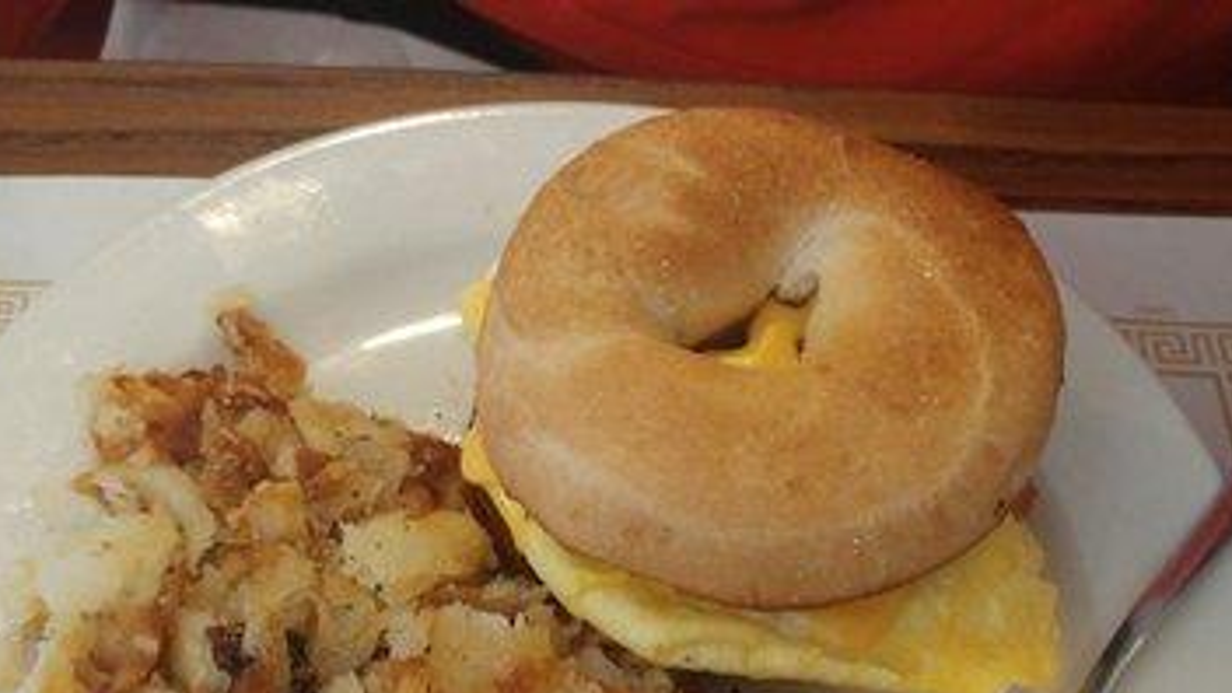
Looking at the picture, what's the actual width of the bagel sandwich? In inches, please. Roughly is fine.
4 inches
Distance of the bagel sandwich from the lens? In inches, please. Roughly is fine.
14 inches
